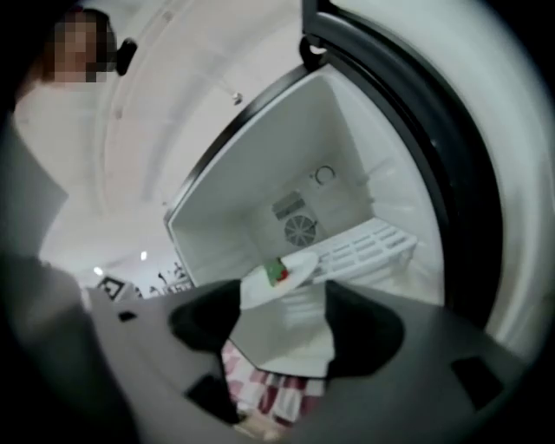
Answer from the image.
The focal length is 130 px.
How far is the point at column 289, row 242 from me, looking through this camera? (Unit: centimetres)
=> 35.1 cm
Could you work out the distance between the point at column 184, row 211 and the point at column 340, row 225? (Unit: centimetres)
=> 33.6 cm
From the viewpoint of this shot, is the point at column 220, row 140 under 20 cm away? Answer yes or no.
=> yes
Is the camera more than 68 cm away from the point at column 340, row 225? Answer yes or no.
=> no
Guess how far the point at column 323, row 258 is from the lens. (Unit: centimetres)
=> 19.7 cm
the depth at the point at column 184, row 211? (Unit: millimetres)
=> 215 mm
